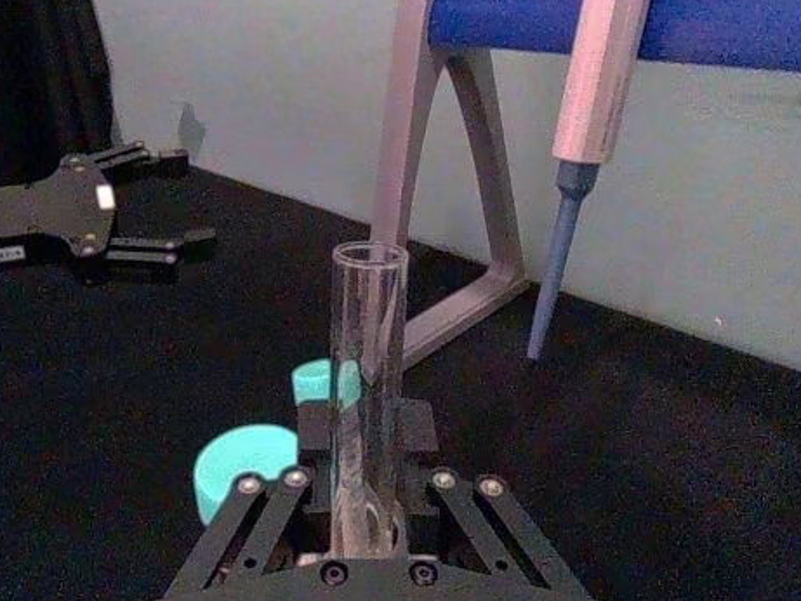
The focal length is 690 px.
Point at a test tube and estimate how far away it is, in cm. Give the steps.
Pixel: (365, 506)
Edge pixels: (331, 399), (399, 400)
Apparent span = √((399 − 331)² + (400 − 399)²) = 68 px
Actual span ≈ 1.4 cm
Depth = focal length × actual span ÷ apparent span = 690 × 1.4 ÷ 68 = 14.2 cm
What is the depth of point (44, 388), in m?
0.451
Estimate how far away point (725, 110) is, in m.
0.398
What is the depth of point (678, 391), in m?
0.397
